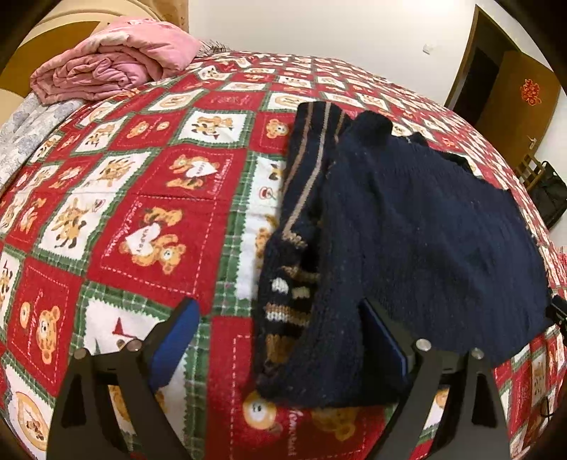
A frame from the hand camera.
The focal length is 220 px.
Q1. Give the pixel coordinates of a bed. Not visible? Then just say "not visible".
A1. (149, 198)

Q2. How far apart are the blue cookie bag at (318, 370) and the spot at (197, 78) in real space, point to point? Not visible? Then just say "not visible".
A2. not visible

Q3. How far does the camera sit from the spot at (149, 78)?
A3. around 0.360 m

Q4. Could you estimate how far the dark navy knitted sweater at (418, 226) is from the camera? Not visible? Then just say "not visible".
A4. around 0.143 m

